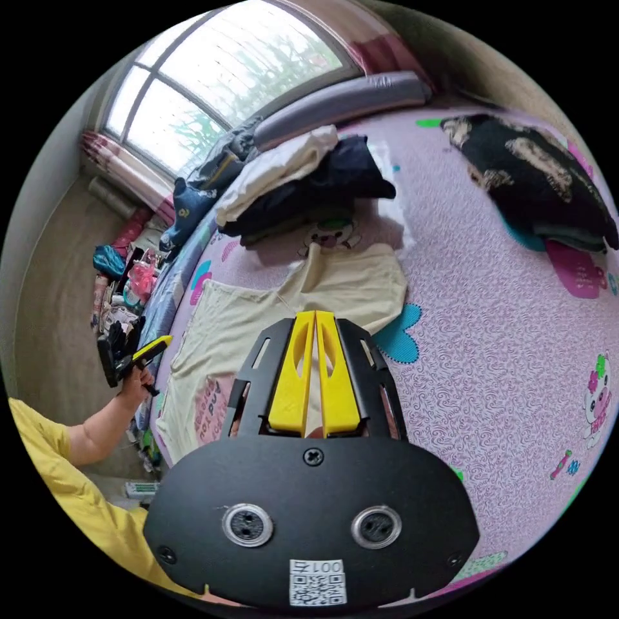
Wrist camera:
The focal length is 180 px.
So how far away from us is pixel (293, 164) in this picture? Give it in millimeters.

Looking through the camera, pixel (293, 164) is about 248 millimeters away.

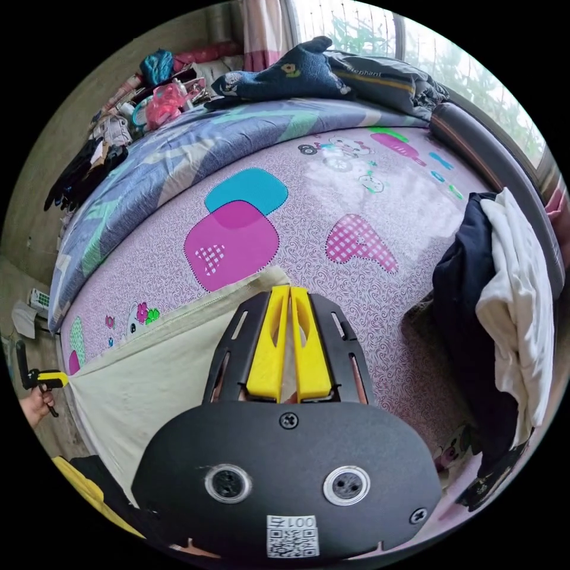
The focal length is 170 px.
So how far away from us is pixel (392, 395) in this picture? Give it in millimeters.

Looking through the camera, pixel (392, 395) is about 144 millimeters away.

